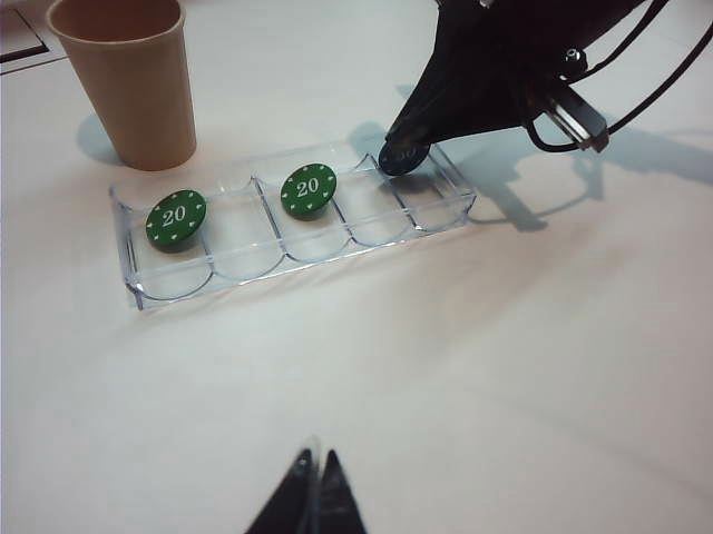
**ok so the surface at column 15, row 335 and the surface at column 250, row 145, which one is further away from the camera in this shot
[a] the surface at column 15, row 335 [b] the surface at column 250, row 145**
b

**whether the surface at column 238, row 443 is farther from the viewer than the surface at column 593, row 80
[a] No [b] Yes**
a

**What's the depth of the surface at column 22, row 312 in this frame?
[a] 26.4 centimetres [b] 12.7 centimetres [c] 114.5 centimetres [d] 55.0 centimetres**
a

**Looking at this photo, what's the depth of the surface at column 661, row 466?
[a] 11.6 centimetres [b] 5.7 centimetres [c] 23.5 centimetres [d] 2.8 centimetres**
c

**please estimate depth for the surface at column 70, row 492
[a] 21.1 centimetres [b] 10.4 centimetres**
a

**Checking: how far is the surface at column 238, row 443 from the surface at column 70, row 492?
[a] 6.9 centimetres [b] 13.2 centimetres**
a

